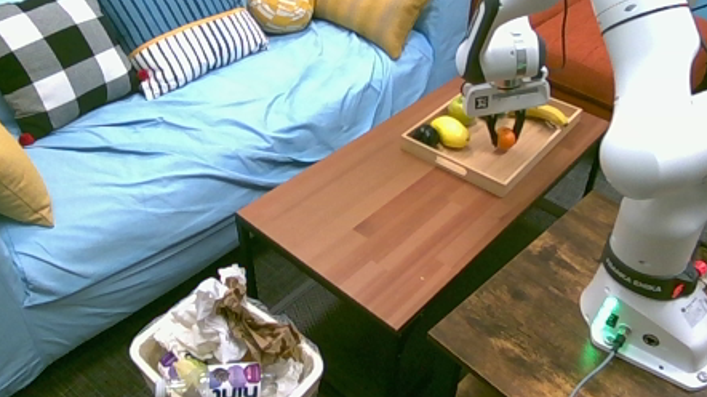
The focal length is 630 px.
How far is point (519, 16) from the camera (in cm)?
113.5
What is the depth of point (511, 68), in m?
1.27
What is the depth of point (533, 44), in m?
1.26
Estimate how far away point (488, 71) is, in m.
1.26
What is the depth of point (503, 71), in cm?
126.7
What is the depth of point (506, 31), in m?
1.32
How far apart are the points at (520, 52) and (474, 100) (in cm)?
19.8
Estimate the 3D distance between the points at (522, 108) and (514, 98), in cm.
3.4
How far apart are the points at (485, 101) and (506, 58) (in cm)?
19.3
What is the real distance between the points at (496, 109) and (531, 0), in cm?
39.4
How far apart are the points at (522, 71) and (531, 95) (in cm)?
18.3
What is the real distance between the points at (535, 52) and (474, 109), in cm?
22.8
